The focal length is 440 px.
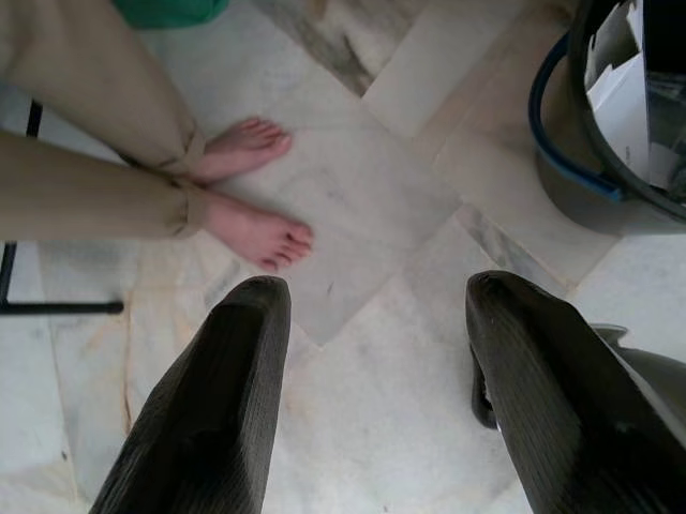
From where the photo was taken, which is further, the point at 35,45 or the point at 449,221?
the point at 449,221

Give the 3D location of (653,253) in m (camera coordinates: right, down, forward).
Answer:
(0.415, -0.001, 0.575)

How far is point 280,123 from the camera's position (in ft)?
2.384

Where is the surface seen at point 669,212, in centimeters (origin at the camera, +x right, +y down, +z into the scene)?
(24.6, -3.1, 32.5)

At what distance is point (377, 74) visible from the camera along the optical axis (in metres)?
0.690

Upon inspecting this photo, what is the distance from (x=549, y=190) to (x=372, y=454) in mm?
460

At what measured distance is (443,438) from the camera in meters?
0.612

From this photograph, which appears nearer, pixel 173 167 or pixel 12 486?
pixel 173 167

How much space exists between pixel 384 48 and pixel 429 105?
0.412 ft

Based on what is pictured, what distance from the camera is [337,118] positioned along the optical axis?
0.701 meters

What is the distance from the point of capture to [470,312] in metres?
0.104

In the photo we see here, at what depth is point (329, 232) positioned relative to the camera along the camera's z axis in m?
0.683

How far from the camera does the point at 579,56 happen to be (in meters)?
0.338

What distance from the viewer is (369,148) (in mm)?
681

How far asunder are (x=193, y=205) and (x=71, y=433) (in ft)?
1.669

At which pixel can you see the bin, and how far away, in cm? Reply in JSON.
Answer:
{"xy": [616, 129], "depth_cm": 36.9}

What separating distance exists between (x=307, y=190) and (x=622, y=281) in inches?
18.77

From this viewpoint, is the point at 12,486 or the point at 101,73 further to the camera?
the point at 12,486
